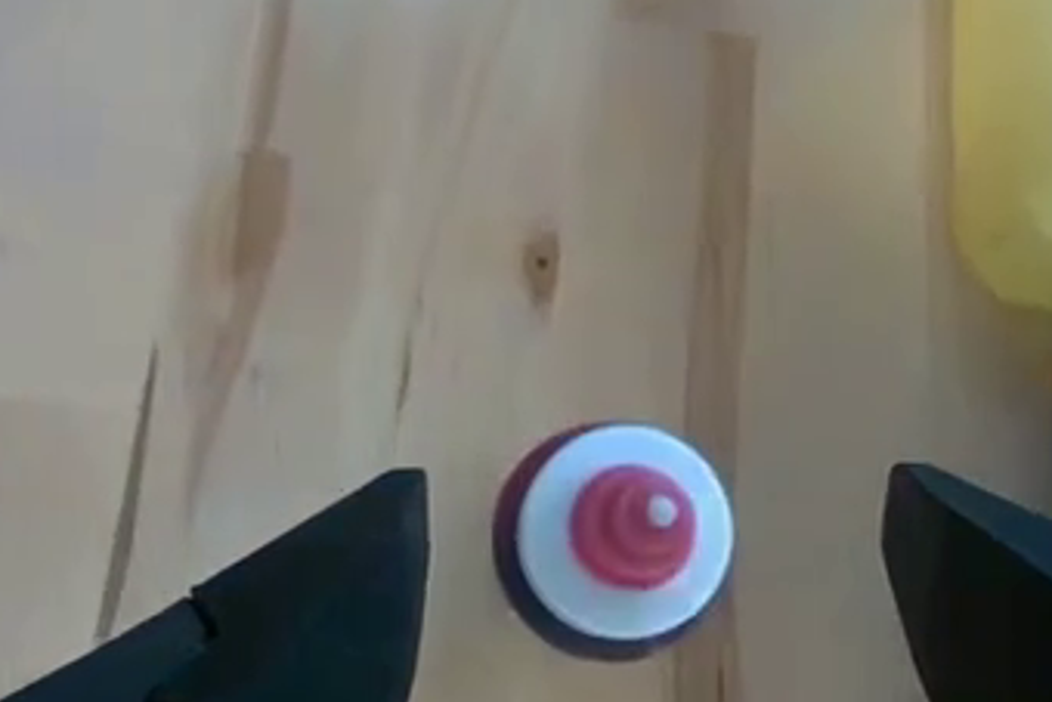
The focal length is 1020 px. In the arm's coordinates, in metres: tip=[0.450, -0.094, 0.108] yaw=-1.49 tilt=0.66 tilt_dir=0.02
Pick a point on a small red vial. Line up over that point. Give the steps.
Small red vial: at (620, 536)
Going straight down, the gripper lands at: (669, 538)
Offset right in the image ~ -0.006 m
Offset up in the image ~ 0.000 m
Image right, in the arm's axes = (cos(yaw), sin(yaw)) = (cos(-1.49), sin(-1.49)) = (0.081, -0.997)
Image up, in the arm's axes = (-sin(yaw), cos(yaw)) = (0.997, 0.081)
Move = offset right * image right + offset up * image up = -0.006 * (0.081, -0.997) + 0.000 * (0.997, 0.081) = (0.000, 0.006) m
New position = tip + move = (0.450, -0.094) + (0.000, 0.006) = (0.450, -0.088) m
Distance to move = sqrt(0.000**2 + 0.006**2) = 0.006 m
Lined up before moving (within 0.02 m)? 0.006 < 0.02, so yes
